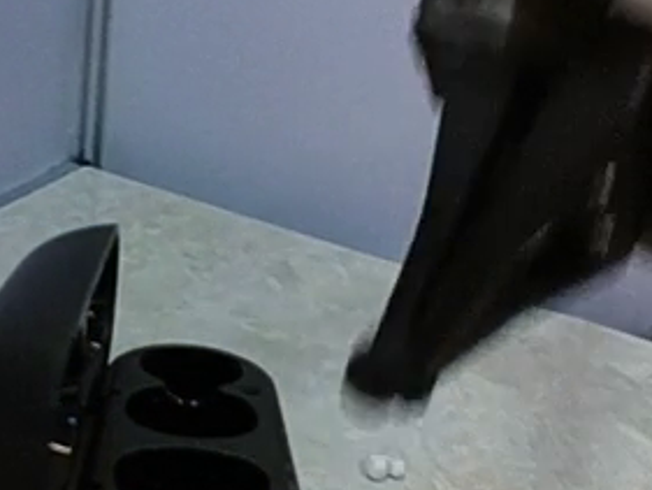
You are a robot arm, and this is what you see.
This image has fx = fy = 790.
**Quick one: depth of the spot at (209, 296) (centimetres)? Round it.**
Approx. 71 cm

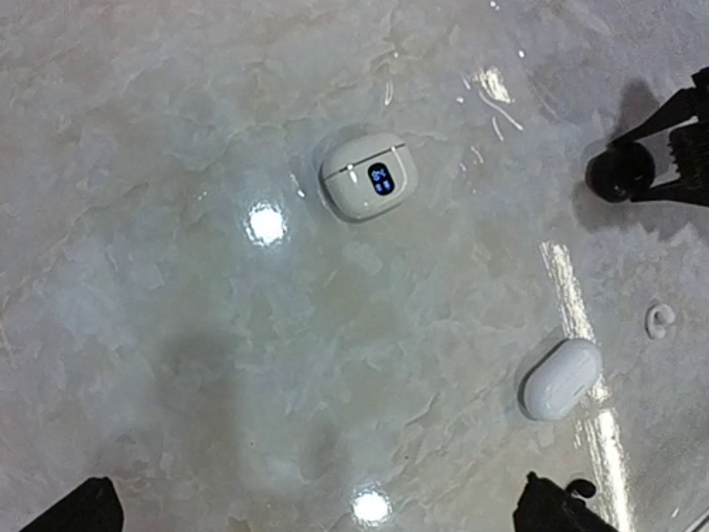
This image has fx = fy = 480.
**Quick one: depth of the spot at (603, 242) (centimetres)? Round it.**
Approx. 33 cm

